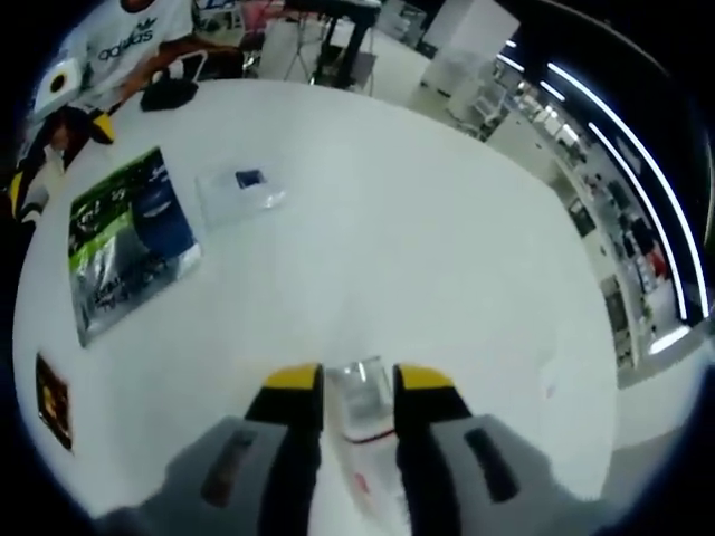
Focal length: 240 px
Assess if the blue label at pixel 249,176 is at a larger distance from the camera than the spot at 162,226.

Yes

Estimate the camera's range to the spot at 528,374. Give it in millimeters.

Around 169 mm

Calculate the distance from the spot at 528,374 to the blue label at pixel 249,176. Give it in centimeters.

Around 31.9 cm

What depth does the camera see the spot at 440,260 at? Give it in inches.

Around 7.6 in

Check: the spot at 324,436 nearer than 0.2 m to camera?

Yes

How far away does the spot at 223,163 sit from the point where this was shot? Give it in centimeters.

Around 16.7 cm

